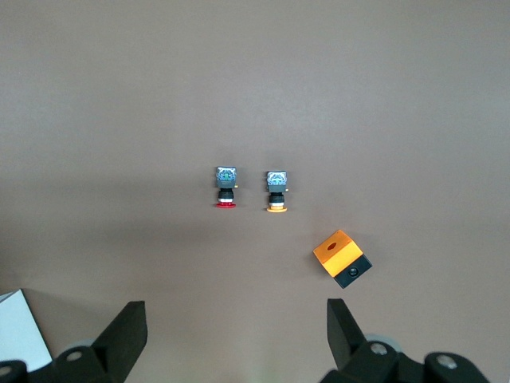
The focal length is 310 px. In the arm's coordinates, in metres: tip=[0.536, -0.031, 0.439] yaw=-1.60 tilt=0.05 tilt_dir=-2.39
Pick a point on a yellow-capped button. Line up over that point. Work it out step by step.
Yellow-capped button: pixel (276, 191)
Going straight down, the gripper lands at: (240, 189)
Error right in the image: about 0.067 m
Error up in the image: about -0.001 m
Image right, in the arm's axes = (cos(yaw), sin(yaw)) = (cos(-1.60), sin(-1.60)) = (-0.029, -1.000)
Image up, in the arm's axes = (-sin(yaw), cos(yaw)) = (1.000, -0.029)
Move = error right * image right + error up * image up = 0.067 * (-0.029, -1.000) + (-0.001) * (1.000, -0.029) = (-0.003, -0.067) m
New position = tip + move = (0.536, -0.031) + (-0.003, -0.067) = (0.533, -0.098) m
Length of the move = sqrt((-0.003)^2 + (-0.067)^2) = 0.067 m
Lined up to begin with (within 0.02 m)? 0.067 >= 0.02, so no
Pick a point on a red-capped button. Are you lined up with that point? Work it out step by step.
Red-capped button: pixel (225, 187)
Going straight down, the gripper lands at: (240, 189)
Error right in the image: about -0.029 m
Error up in the image: about 0.007 m
Image right, in the arm's axes = (cos(yaw), sin(yaw)) = (cos(-1.60), sin(-1.60)) = (-0.029, -1.000)
Image up, in the arm's axes = (-sin(yaw), cos(yaw)) = (1.000, -0.029)
Move = error right * image right + error up * image up = -0.029 * (-0.029, -1.000) + 0.007 * (1.000, -0.029) = (0.008, 0.029) m
New position = tip + move = (0.536, -0.031) + (0.008, 0.029) = (0.544, -0.002) m
Length of the move = sqrt(0.008^2 + 0.029^2) = 0.030 m
Lined up (within 0.02 m)? 0.030 >= 0.02, so no
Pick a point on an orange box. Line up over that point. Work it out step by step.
Orange box: pixel (342, 257)
Going straight down, the gripper lands at: (240, 189)
Error right in the image: about 0.179 m
Error up in the image: about -0.117 m
Image right, in the arm's axes = (cos(yaw), sin(yaw)) = (cos(-1.60), sin(-1.60)) = (-0.029, -1.000)
Image up, in the arm's axes = (-sin(yaw), cos(yaw)) = (1.000, -0.029)
Move = error right * image right + error up * image up = 0.179 * (-0.029, -1.000) + (-0.117) * (1.000, -0.029) = (-0.122, -0.176) m
New position = tip + move = (0.536, -0.031) + (-0.122, -0.176) = (0.414, -0.207) m
Length of the move = sqrt((-0.122)^2 + (-0.176)^2) = 0.214 m
Lined up to begin with (within 0.02 m)? 0.214 >= 0.02, so no
